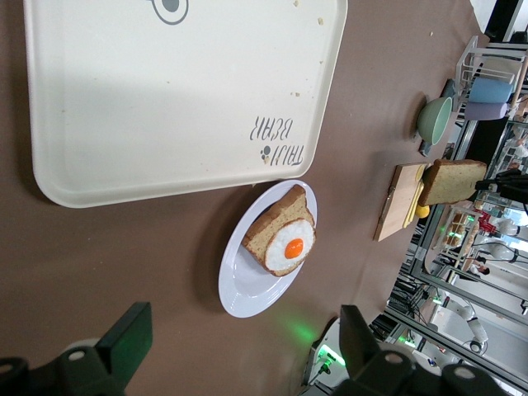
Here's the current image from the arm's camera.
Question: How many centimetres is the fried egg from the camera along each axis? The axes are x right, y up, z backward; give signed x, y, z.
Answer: (3.6, -6.5, -47.6)

